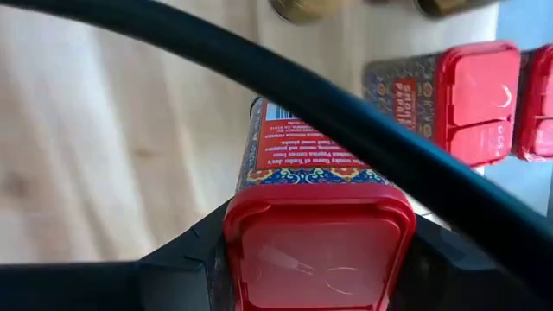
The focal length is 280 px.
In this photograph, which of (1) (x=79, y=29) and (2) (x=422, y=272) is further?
(1) (x=79, y=29)

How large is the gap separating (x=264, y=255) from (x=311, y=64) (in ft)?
0.55

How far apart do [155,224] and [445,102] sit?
0.24 meters

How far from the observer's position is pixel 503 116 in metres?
0.16

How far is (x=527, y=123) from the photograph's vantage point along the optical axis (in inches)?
6.42

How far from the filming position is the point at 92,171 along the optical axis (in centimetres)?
22.6

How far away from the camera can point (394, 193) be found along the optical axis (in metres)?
0.07

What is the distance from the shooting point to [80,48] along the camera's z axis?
0.21 metres

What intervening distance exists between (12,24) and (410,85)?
272 millimetres

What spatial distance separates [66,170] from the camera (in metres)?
0.22

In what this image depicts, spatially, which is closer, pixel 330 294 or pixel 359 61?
pixel 330 294

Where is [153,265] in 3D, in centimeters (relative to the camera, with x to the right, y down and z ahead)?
(-1.8, 1.6, 4.0)

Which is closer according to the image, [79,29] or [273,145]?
[273,145]

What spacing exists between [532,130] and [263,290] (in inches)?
7.15

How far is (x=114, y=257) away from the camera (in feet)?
0.81

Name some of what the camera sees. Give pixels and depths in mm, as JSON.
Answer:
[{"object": "red tin", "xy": [319, 219], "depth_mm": 67}]

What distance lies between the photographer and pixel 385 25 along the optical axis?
21.5 cm

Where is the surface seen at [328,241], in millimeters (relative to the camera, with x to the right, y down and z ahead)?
(12, 21, 70)
